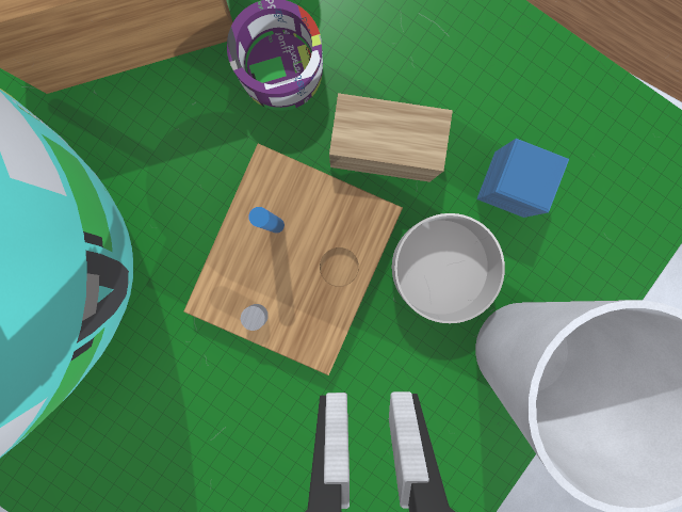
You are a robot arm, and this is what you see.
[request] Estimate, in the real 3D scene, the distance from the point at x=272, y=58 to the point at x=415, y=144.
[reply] 104 mm.
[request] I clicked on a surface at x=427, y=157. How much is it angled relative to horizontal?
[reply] 0 deg.
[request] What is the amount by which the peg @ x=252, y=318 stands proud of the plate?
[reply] 10 mm.
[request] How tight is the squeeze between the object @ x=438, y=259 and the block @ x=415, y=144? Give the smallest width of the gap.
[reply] 22 mm.
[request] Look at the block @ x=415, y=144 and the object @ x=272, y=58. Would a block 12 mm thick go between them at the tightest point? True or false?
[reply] True.
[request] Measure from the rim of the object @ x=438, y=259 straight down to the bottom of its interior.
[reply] 19 mm.
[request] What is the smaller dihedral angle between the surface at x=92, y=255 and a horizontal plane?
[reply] 82 deg.
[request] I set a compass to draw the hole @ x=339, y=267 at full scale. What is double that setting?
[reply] 22 mm.
